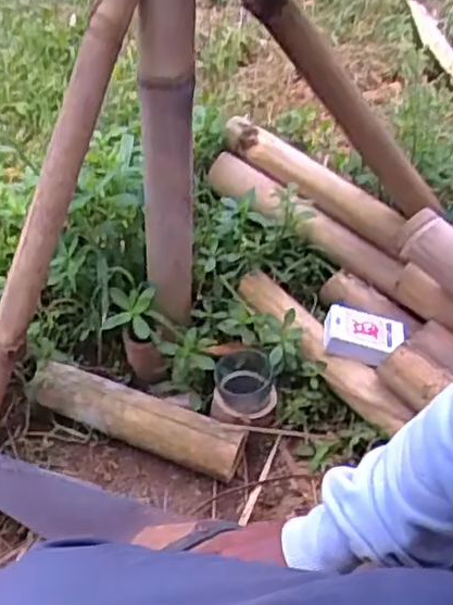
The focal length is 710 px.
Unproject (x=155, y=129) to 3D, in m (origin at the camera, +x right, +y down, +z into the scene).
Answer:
(-0.074, -0.170, 0.771)

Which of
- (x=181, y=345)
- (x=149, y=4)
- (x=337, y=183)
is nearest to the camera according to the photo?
(x=149, y=4)

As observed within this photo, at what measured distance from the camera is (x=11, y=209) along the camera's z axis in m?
0.911

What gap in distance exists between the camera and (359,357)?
0.900 meters

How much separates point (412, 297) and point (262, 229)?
8.48 inches

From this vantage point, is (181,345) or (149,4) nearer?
(149,4)

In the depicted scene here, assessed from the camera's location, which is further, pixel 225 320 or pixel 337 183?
pixel 337 183

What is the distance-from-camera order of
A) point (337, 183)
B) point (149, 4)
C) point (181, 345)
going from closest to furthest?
point (149, 4), point (181, 345), point (337, 183)

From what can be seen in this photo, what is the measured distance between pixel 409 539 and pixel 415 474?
4.9cm

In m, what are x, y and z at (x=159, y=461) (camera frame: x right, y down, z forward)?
(-0.084, 0.197, 0.865)

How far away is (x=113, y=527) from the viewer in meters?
0.694

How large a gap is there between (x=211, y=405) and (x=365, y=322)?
21.9 cm

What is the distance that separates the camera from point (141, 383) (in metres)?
0.929

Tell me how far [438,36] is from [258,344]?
72.5cm

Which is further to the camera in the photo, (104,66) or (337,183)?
(337,183)

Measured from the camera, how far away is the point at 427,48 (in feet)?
4.303

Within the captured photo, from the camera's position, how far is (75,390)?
0.861 metres

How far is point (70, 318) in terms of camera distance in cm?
94.4

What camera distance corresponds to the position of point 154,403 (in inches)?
33.99

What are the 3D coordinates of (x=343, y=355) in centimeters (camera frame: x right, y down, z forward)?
(14.5, 7.0, 90.6)

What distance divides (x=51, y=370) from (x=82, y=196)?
0.213 meters

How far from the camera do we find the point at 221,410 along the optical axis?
2.860ft

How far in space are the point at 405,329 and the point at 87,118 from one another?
18.39 inches
